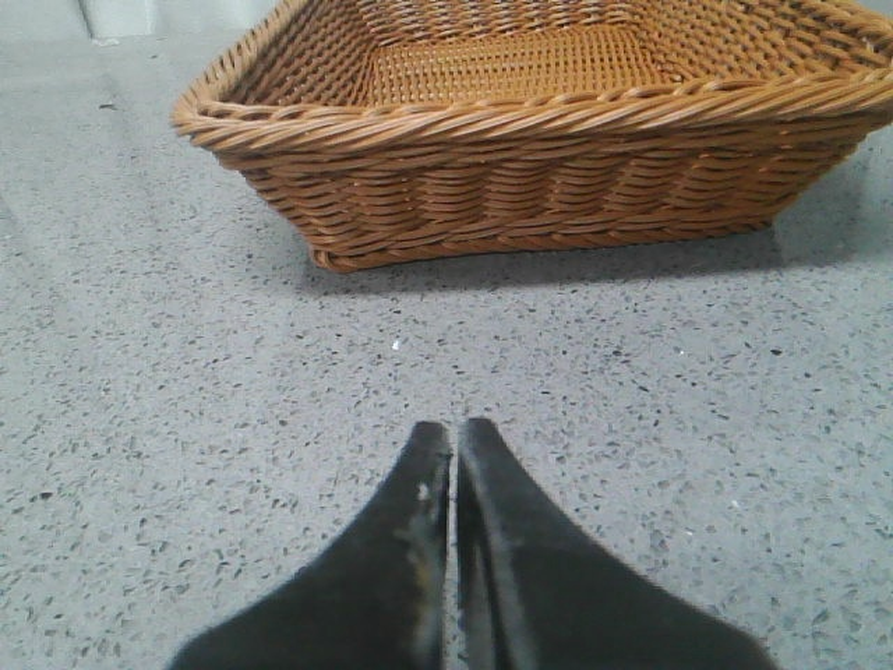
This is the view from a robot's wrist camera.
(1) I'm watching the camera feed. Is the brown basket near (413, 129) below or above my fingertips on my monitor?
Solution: Above
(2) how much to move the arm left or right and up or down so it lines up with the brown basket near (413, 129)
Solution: Left 0.8 centimetres and up 5.0 centimetres
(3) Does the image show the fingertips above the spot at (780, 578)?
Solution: Yes
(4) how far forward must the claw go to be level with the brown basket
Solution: Around 10.5 centimetres
